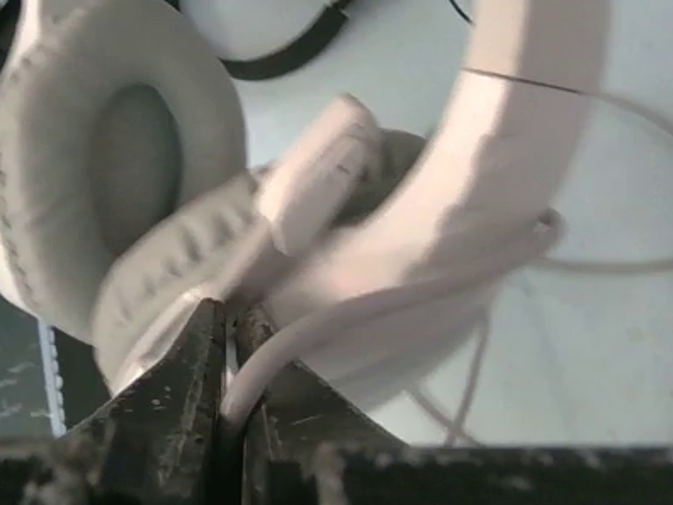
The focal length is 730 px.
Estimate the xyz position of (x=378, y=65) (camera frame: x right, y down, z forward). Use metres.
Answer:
(0.026, -0.124, 0.488)

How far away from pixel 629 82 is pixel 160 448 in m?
0.431

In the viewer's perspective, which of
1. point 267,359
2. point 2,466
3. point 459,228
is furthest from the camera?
point 459,228

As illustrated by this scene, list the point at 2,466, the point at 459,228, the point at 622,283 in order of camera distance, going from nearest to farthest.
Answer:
1. the point at 2,466
2. the point at 459,228
3. the point at 622,283

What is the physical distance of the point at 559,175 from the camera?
149mm

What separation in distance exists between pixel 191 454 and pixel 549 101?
9.5cm

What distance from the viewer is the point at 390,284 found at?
5.68 inches

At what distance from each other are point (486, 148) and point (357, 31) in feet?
1.280

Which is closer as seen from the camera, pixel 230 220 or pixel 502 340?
pixel 230 220

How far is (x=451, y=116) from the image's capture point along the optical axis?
0.136 meters

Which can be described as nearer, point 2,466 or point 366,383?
point 2,466

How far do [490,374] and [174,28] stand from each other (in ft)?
0.868

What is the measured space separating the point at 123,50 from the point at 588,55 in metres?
0.135

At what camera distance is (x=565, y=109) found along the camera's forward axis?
14.2 cm

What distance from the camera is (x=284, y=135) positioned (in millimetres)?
489

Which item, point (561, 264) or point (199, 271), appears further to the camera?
point (561, 264)

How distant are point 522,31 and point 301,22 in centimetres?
40.7

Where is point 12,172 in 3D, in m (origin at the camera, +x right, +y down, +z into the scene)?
(-0.092, -0.023, 0.196)

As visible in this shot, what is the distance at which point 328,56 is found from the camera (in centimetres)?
49.9

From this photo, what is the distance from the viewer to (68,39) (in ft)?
0.667

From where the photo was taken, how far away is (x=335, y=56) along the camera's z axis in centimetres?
49.8

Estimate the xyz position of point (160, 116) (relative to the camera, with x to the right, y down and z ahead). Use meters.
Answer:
(-0.058, -0.044, 0.232)

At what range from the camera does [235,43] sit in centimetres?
52.2
